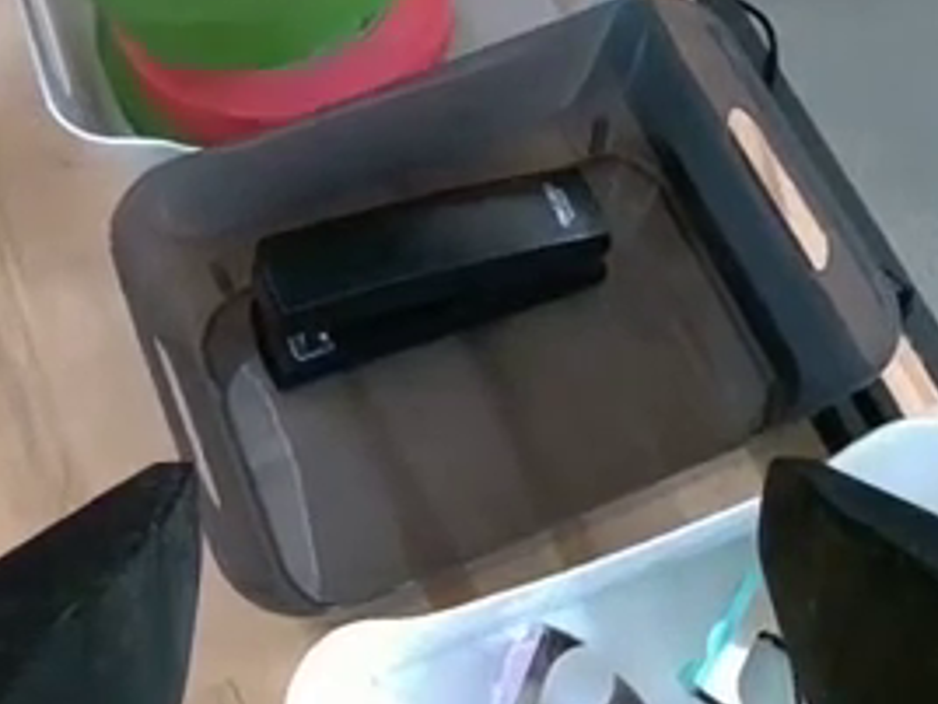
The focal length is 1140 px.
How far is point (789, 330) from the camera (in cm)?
35.7
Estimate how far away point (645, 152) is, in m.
0.409
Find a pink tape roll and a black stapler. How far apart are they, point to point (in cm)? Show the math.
Pink tape roll: at (323, 85), depth ≈ 36.4 cm
Black stapler: at (425, 278), depth ≈ 35.6 cm
Difference across the image ≈ 7.0 cm
Depth difference = 36.4 − 35.6 = 0.8 cm
Total distance = √(difference across the image² + depth difference²) = √(7.0² + 0.8²) = 7.0 cm
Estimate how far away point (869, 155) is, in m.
1.409
